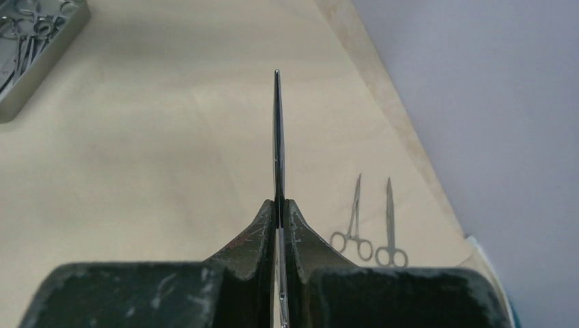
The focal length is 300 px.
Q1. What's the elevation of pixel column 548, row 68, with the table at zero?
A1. It's 0.206 metres up.

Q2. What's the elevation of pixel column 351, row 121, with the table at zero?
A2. It's 0.000 metres up.

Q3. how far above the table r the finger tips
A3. The tips are 0.220 metres up.

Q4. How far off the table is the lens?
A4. It's 0.357 metres up.

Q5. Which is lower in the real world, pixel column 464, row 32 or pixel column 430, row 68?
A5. It's pixel column 430, row 68.

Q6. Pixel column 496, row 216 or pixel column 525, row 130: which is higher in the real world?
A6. Pixel column 525, row 130 is higher.

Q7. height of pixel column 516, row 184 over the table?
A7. Its height is 0.106 metres.

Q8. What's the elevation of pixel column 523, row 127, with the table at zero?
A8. Its height is 0.150 metres.

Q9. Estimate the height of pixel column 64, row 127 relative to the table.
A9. It's 0.000 metres up.

